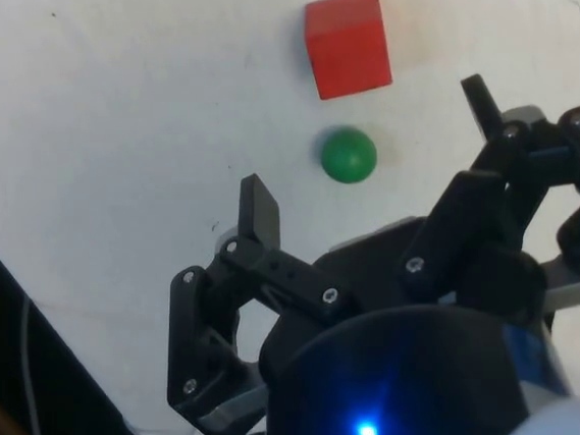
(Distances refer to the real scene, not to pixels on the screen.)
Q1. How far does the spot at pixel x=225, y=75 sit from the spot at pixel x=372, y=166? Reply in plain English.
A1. distance from the spot at pixel x=372, y=166 to the spot at pixel x=225, y=75 is roughly 132 millimeters

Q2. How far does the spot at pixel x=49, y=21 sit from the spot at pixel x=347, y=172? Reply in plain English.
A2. distance from the spot at pixel x=347, y=172 to the spot at pixel x=49, y=21 is roughly 241 millimeters

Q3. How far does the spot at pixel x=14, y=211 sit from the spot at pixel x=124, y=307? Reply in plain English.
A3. distance from the spot at pixel x=124, y=307 to the spot at pixel x=14, y=211 is roughly 154 millimeters

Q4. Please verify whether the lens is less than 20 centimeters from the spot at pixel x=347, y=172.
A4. No

